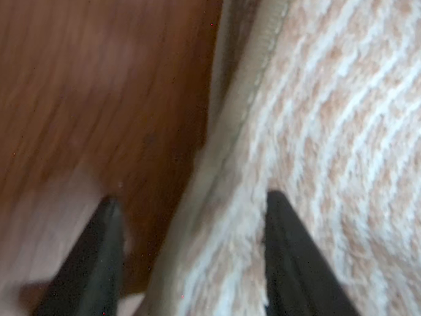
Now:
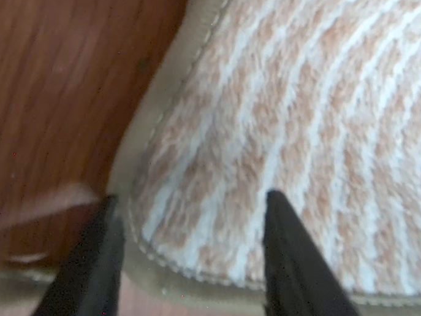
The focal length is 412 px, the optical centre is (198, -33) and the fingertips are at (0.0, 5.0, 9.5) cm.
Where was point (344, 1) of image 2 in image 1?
[336, 75]
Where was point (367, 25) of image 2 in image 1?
[357, 99]
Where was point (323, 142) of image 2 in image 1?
[322, 214]
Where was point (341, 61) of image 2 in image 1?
[336, 134]
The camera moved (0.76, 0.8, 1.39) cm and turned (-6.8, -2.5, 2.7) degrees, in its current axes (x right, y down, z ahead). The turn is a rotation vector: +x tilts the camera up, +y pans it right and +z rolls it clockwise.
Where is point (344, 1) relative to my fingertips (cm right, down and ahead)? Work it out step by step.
Same point in image 1: (336, 75)
Lens distortion: small, but non-square pixels can throw off triangulation
Depth ≈ 11.4 cm
Right of the camera = (x - centre x) * depth / focal length = (344 - 198) * 11.4 / 412 = 4.0 cm
Down from the camera = (y - centre y) * depth / focal length = (1 - (-33)) * 11.4 / 412 = 0.9 cm
Offset = (right, down, depth) - fingertips = (4.0, 0.9, 11.4) - (0.0, 5.0, 9.5) = (4.0, -4.1, 1.9) cm
Between the fingers? no
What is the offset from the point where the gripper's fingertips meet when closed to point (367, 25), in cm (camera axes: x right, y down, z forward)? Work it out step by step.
Same point in image 1: (357, 99)
Lens distortion: small, but non-square pixels can throw off triangulation
Depth ≈ 11.9 cm
Right of the camera = (x - centre x) * depth / focal length = (367 - 198) * 11.9 / 412 = 4.9 cm
Down from the camera = (y - centre y) * depth / focal length = (25 - (-33)) * 11.9 / 412 = 1.7 cm
Offset = (right, down, depth) - fingertips = (4.9, 1.7, 11.9) - (0.0, 5.0, 9.5) = (4.9, -3.3, 2.4) cm
Between the fingers? no
